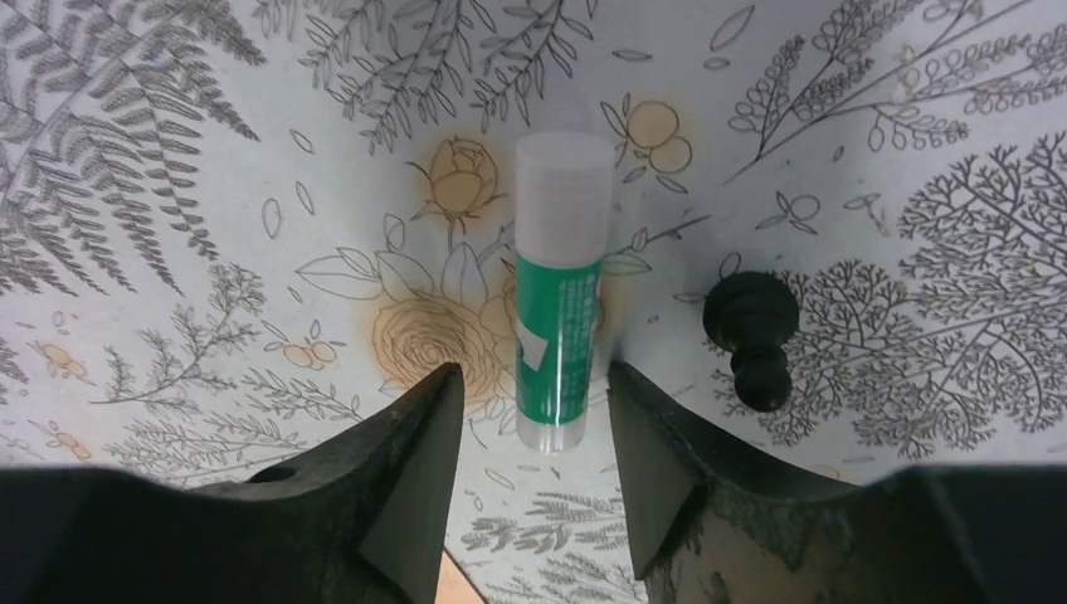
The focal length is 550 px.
Q: Does a 3 centimeters opening suffice to grasp the glue stick at pixel (565,160) across its width?
A: yes
Q: Work out how far the glue stick at pixel (565,160) is from the camera's viewpoint. Report lengths in cm. Number only.
A: 10
